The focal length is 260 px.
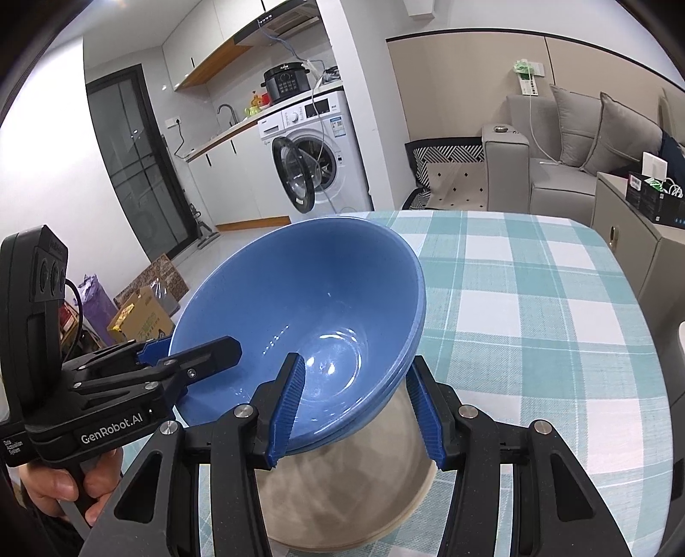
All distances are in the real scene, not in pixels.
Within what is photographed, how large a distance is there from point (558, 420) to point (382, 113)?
1.486m

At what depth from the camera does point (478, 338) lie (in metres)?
0.258

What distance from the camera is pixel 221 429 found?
0.065 m

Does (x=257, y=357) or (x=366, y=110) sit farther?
(x=366, y=110)

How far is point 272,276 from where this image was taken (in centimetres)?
20.8

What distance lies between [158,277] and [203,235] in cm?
104.9

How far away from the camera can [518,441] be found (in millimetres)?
63

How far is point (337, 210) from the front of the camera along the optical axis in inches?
59.88

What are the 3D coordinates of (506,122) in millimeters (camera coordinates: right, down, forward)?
(940, -1078, 1148)

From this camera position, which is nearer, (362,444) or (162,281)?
(362,444)

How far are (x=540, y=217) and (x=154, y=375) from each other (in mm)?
601

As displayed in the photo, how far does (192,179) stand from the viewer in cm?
202.8

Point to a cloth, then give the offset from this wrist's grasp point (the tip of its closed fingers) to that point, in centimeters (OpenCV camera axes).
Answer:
(535, 309), offset (21.7, -2.2, 13.2)

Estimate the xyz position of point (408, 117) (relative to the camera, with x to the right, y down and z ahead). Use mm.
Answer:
(362, -1209, 1444)

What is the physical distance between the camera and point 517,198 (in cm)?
84.0

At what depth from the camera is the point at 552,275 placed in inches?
11.52

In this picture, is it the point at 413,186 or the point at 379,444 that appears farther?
the point at 413,186

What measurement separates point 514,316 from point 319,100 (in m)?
1.378
